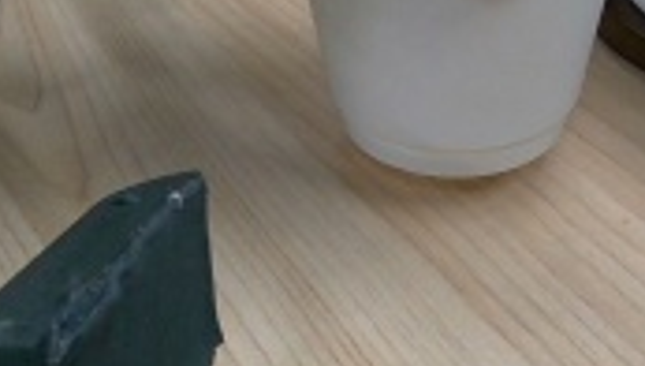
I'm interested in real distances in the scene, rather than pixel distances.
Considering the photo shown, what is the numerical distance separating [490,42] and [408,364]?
68 mm

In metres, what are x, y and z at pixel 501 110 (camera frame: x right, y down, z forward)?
(0.041, -0.017, 0.180)

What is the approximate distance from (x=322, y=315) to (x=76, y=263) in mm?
103

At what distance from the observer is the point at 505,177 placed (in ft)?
0.679

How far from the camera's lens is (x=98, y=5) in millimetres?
275

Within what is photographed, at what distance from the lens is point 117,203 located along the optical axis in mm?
89

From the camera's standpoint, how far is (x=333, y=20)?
18.0 centimetres

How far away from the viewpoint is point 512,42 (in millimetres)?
166

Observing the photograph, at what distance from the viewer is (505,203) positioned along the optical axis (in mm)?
200

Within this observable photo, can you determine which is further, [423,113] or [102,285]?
[423,113]

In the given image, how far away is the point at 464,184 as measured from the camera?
0.673 ft

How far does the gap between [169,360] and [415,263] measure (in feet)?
0.352

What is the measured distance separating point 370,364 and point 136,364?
0.094 metres

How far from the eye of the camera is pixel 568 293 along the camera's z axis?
0.582ft

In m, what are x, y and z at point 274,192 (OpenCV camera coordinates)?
(-0.011, 0.002, 0.206)

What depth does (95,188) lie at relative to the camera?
209 mm

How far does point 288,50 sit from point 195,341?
0.561ft

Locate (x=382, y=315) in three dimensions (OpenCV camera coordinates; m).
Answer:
(0.013, 0.028, 0.175)
